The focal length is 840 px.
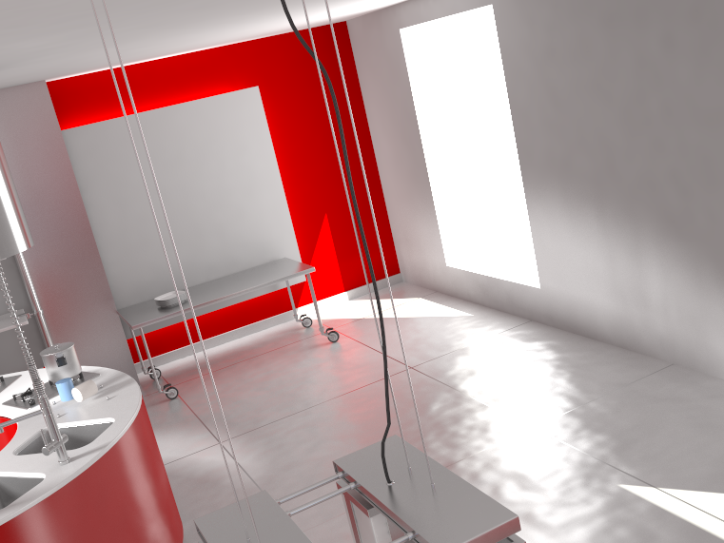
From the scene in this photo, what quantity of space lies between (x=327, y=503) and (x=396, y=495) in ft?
12.1

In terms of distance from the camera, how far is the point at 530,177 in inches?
240

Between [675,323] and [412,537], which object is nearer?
[412,537]

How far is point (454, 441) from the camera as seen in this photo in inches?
194

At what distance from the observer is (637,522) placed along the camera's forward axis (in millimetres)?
3769

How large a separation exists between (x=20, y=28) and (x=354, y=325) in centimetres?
482

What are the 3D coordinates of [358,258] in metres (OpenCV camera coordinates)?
(-0.04, -0.13, 8.37)

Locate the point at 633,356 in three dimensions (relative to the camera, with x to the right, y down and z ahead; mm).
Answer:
(1795, 561, 5545)

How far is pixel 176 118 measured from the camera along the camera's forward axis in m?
7.16

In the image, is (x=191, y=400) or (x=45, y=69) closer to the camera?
(x=45, y=69)

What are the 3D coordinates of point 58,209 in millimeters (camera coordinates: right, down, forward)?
(-2422, -493, 6791)

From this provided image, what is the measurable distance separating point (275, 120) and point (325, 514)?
14.3 ft

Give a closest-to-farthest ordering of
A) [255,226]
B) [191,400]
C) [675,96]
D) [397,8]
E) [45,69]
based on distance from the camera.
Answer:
1. [675,96]
2. [45,69]
3. [191,400]
4. [397,8]
5. [255,226]

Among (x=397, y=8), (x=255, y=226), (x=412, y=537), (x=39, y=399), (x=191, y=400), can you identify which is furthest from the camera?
(x=255, y=226)

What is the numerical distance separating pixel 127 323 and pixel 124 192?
3.79 ft

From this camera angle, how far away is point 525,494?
4210mm

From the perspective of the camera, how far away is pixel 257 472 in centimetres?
512

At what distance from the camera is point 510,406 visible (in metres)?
5.22

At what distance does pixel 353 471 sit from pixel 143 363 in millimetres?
6378

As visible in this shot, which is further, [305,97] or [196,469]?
[305,97]

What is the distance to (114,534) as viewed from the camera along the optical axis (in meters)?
3.65

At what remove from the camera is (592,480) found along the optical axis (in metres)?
4.19

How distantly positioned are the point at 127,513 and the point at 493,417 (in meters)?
2.30
